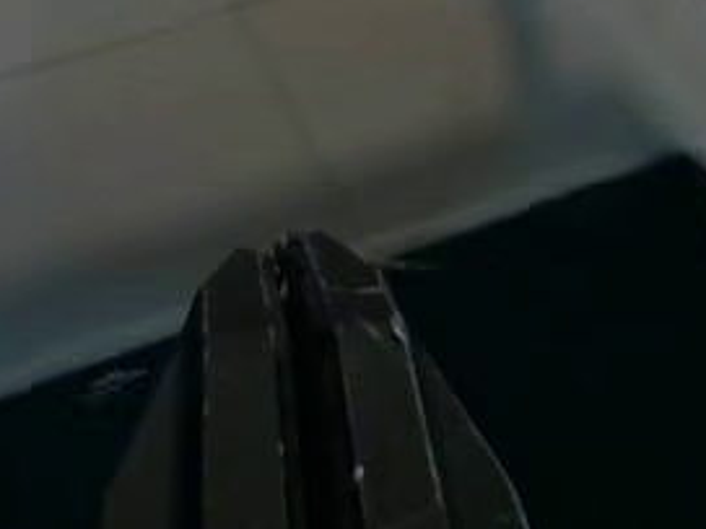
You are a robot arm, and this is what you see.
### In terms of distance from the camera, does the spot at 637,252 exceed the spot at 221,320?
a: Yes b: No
a

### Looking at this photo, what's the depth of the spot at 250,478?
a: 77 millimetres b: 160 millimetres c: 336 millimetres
a

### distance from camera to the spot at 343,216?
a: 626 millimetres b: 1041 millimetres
b

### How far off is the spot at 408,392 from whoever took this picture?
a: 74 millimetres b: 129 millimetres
a

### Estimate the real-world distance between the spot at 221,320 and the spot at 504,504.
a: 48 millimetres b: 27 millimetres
b

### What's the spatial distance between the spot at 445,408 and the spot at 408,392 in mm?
17 millimetres.

